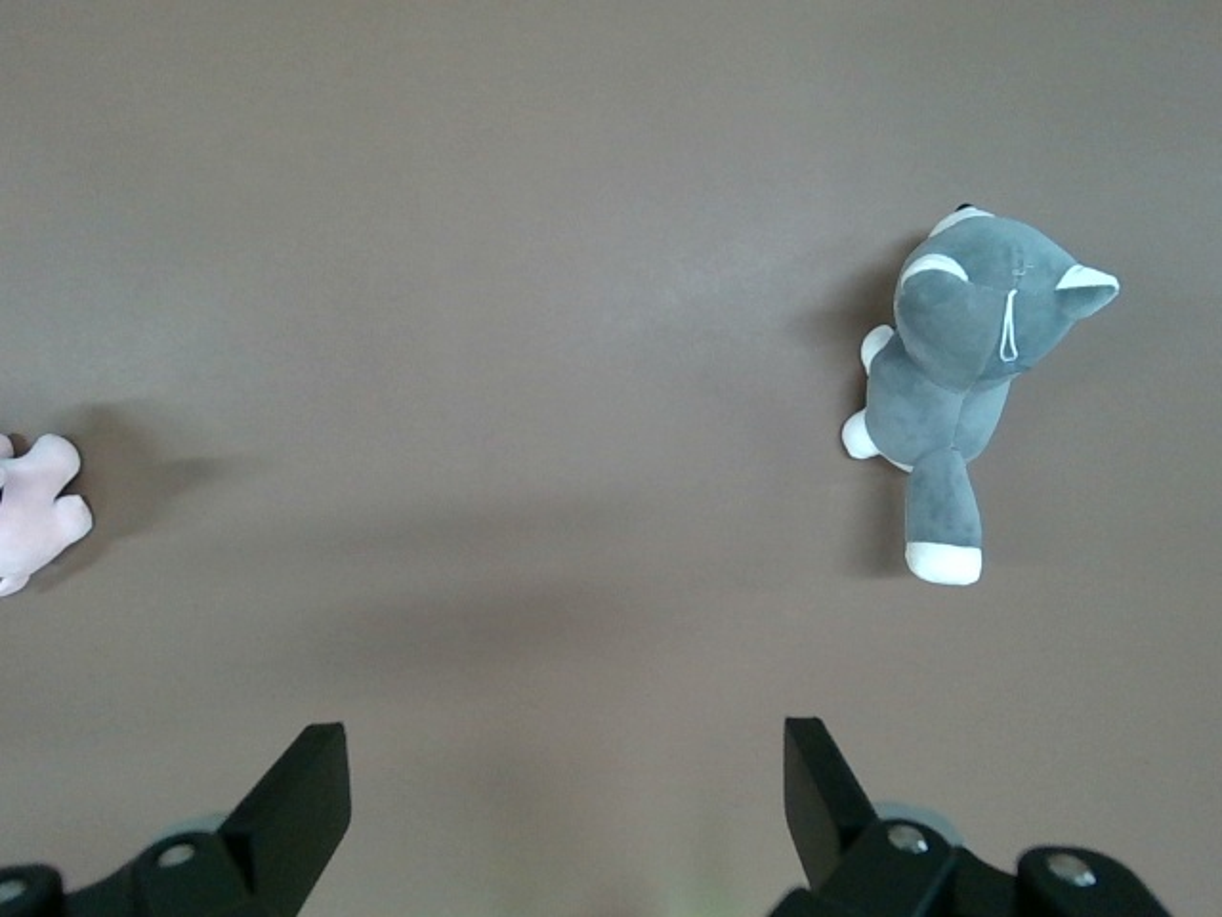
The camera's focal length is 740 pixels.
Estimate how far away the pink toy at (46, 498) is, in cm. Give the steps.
Actual size ≈ 10.7 cm
Edges: (46, 436), (46, 562)
Size in pixels = 562 − 436 = 126 px
Distance = focal length × actual size / size in pixels = 740 × 10.7 / 126 = 62.8 cm
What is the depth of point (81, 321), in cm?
63.5
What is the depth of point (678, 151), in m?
0.61
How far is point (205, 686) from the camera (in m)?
0.68
